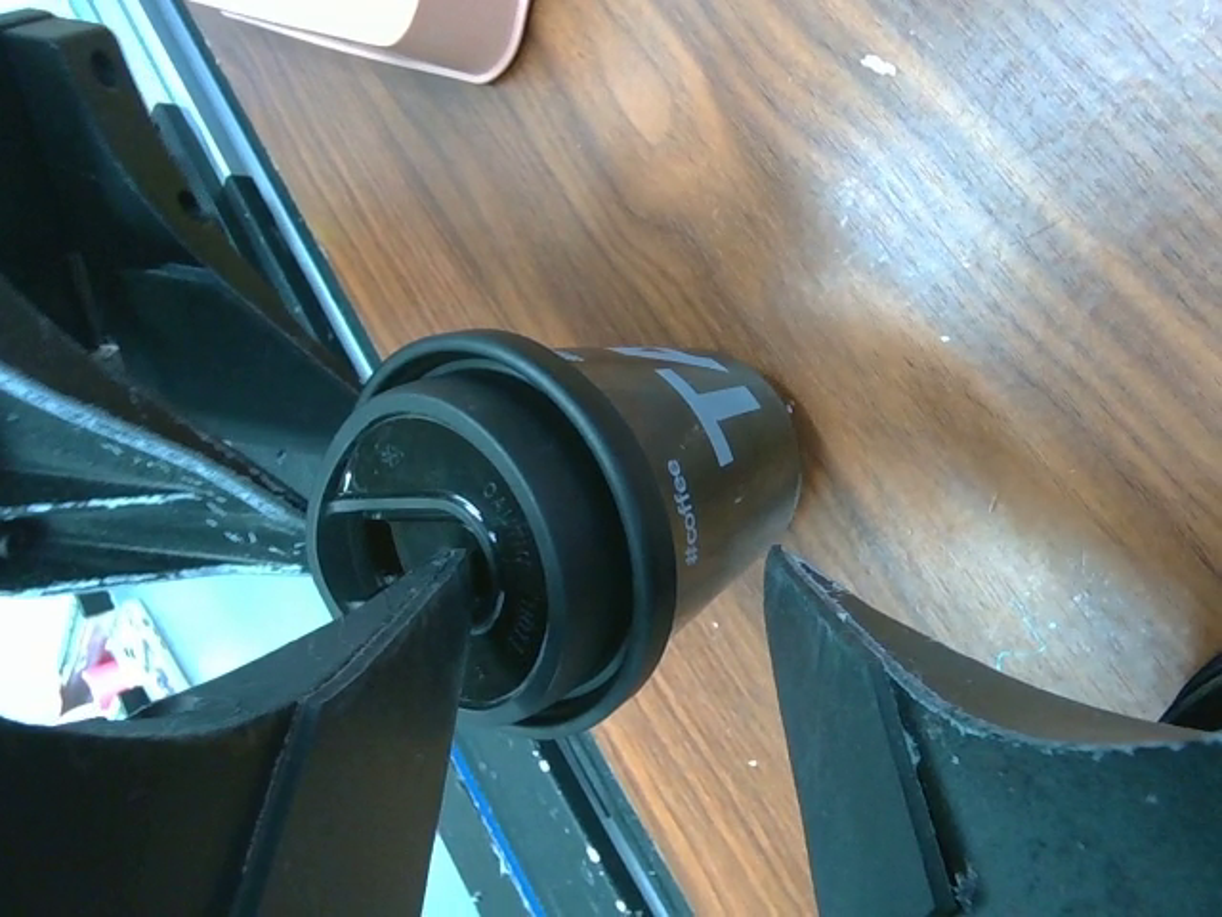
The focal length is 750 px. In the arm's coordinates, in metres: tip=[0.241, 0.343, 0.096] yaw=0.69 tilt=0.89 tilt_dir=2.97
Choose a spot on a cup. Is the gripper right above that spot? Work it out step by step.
Cup: pixel (715, 459)
Spot straight below the gripper: (619, 560)
Gap right in the image ~ 0.006 m
Gap up in the image ~ 0.016 m
Image right, in the arm's axes = (cos(yaw), sin(yaw)) = (cos(0.69), sin(0.69)) = (0.771, 0.637)
Image up, in the arm's axes = (-sin(yaw), cos(yaw)) = (-0.637, 0.771)
Move = gap right * image right + gap up * image up = 0.006 * (0.771, 0.637) + 0.016 * (-0.637, 0.771) = (-0.006, 0.016) m
Goal = tip + move = (0.241, 0.343) + (-0.006, 0.016) = (0.235, 0.359) m
Distance to move = sqrt((-0.006)**2 + 0.016**2) = 0.017 m
Lined up (within 0.02 m)? 0.017 < 0.02, so yes
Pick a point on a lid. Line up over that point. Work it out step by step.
Lid: pixel (554, 554)
Spot straight below the gripper: (619, 560)
Gap right in the image ~ 0.004 m
Gap up in the image ~ 0.008 m
Image right, in the arm's axes = (cos(yaw), sin(yaw)) = (cos(0.69), sin(0.69)) = (0.771, 0.637)
Image up, in the arm's axes = (-sin(yaw), cos(yaw)) = (-0.637, 0.771)
Move = gap right * image right + gap up * image up = 0.004 * (0.771, 0.637) + 0.008 * (-0.637, 0.771) = (-0.002, 0.009) m
Goal = tip + move = (0.241, 0.343) + (-0.002, 0.009) = (0.239, 0.352) m
Distance to move = sqrt((-0.002)**2 + 0.009**2) = 0.009 m
Lined up before the move (within 0.02 m)? 0.009 < 0.02, so yes
